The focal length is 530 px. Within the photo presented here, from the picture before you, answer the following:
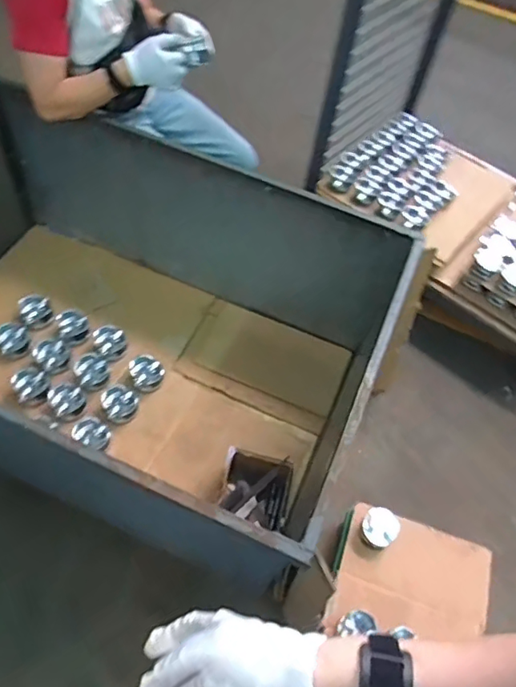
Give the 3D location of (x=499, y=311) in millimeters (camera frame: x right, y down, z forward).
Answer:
(738, -97, 1624)

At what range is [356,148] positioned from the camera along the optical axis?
1.827m

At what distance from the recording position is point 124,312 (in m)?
1.615

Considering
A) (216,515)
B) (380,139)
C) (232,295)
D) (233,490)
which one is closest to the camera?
(216,515)

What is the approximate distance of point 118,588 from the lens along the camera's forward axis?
134.1 cm

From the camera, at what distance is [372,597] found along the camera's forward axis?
120.5cm

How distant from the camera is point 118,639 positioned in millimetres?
1279

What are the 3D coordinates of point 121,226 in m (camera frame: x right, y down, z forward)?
(-0.385, -0.329, 1.498)

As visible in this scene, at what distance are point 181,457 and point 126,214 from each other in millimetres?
680

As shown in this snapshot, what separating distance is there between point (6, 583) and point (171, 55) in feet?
4.289

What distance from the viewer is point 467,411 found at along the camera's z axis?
165.9 centimetres

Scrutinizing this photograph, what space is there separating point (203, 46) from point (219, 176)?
27.6cm

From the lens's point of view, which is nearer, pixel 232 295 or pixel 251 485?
pixel 251 485

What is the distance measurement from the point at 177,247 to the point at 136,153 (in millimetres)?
276

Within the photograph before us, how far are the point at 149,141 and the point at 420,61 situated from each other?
3.731 ft

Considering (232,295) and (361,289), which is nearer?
(361,289)

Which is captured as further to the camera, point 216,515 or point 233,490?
point 233,490

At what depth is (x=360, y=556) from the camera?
125.7 cm

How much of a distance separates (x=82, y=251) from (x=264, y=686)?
1.401m

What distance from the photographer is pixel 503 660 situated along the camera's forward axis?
0.367 meters

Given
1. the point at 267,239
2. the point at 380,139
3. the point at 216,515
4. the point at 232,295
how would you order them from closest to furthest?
the point at 216,515 < the point at 267,239 < the point at 232,295 < the point at 380,139

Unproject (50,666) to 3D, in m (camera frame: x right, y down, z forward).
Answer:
(-0.490, 0.764, 1.256)

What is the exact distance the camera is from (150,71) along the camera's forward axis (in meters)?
1.129
